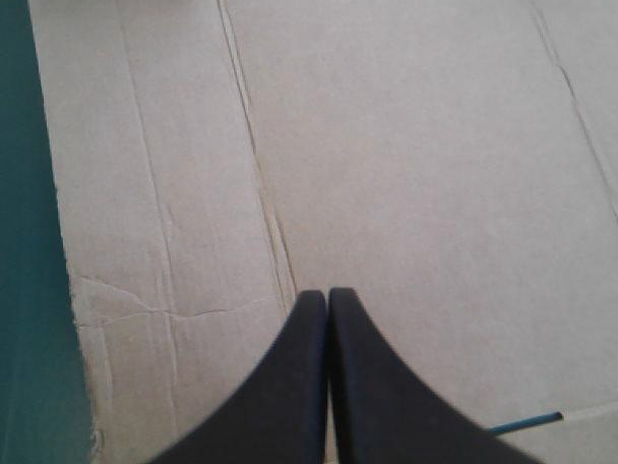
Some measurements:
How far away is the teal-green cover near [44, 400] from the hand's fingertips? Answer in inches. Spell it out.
Eight inches
